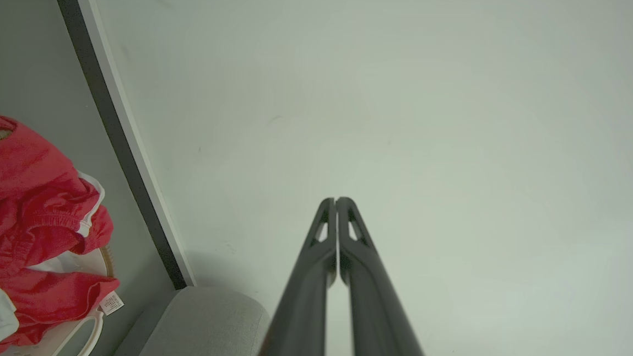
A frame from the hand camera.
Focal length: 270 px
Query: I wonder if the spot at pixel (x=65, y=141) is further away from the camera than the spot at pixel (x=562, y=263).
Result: No
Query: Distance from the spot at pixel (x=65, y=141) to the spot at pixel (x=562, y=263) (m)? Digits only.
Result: 1.22
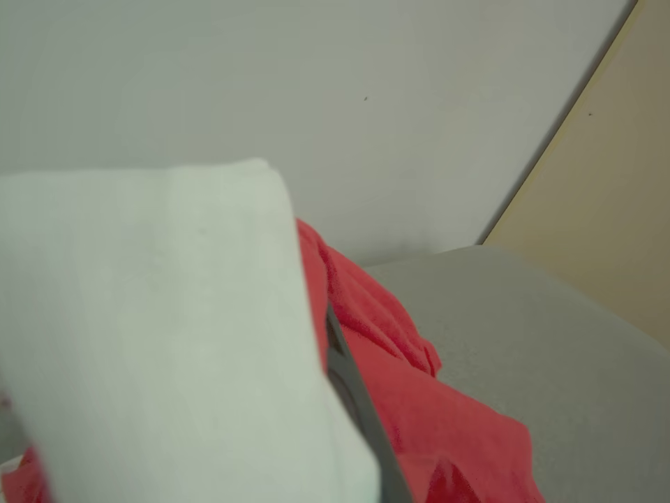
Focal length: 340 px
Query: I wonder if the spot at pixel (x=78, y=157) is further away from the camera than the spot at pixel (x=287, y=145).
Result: No
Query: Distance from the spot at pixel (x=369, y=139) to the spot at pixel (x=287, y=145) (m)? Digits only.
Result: 0.13
